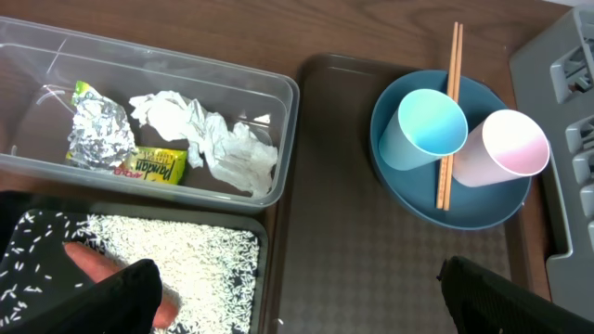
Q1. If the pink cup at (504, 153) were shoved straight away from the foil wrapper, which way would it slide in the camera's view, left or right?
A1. Right

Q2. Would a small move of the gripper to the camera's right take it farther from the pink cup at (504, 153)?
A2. No

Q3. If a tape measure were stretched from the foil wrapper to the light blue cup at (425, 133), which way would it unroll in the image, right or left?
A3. Right

